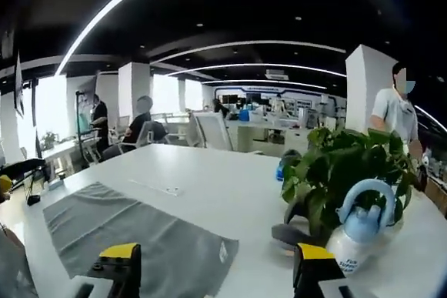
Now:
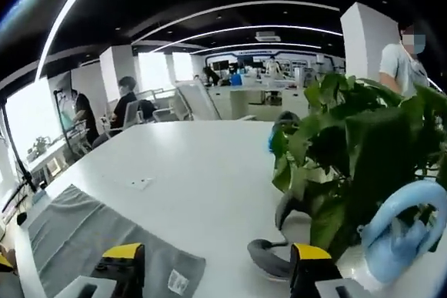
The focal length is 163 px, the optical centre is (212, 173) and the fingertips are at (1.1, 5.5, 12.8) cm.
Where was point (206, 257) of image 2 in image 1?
[238, 239]
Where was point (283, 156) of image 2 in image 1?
[290, 180]
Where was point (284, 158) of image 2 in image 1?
[290, 181]
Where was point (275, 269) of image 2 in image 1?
[294, 239]
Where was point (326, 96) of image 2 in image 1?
[319, 141]
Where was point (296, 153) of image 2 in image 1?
[300, 175]
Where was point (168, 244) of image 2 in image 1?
[208, 231]
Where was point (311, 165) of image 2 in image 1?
[307, 182]
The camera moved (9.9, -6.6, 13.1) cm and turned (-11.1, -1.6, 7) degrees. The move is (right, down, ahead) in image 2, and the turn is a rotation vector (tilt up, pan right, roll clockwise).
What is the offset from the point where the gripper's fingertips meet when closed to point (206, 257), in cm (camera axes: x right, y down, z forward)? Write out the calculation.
Same point in image 1: (238, 239)
Lens distortion: small
With the camera's turn undone = (238, 239) rotated by (11.1, 1.6, -7) degrees = (247, 201)
Disparity in y = 201 - 257 = -56 px
Pixels from centre = 201 - 173 = 28 px
Depth = (focal length × move down - pixels from centre × move ahead) / disparity = (163 × (-6.6) - 28 × 13.1) / (-56) = (-1075.8 - 366.8) / (-56) = -1442.6 / (-56) = 25.8 cm
Right of the camera ≈ -1.0 cm
Down from the camera ≈ 14.7 cm
Offset = (right, down, depth) - fingertips = (-1.0, 14.7, 25.8) - (1.1, 5.5, 12.8) = (-2.1, 9.2, 13.0) cm
Would closing now pinch that exact spot? no
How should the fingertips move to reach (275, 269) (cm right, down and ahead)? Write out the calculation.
Same point in image 1: (294, 239)
Lens distortion: too large to triangulate
Depth ≈ 16.0 cm
Right of the camera ≈ 7.5 cm
Down from the camera ≈ 11.6 cm
Offset = (right, down, depth) - fingertips = (7.5, 11.6, 16.0) - (1.1, 5.5, 12.8) = (6.4, 6.1, 3.2) cm
Would closing now pinch that exact spot? no
